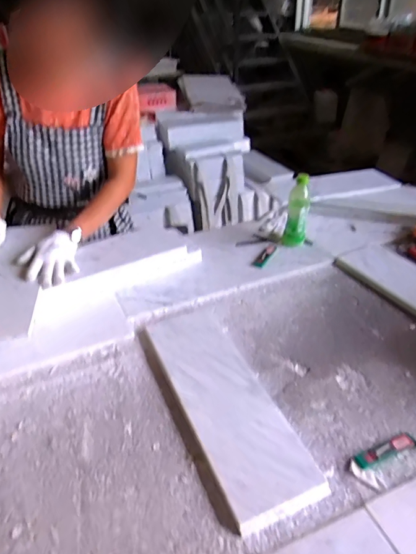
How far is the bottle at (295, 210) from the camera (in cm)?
118.2
